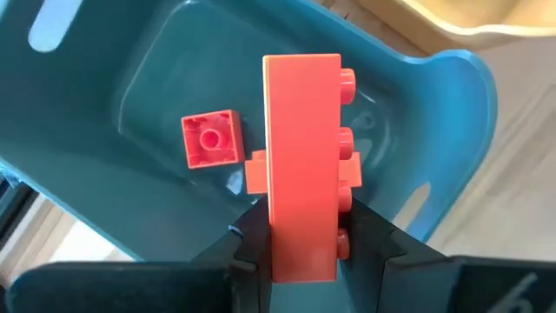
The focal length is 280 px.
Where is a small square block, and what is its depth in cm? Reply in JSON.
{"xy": [211, 129], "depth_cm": 17.1}
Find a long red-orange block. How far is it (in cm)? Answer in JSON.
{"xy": [306, 169], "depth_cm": 8.0}
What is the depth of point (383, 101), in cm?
17.7
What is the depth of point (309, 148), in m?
0.079
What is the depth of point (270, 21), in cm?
17.8
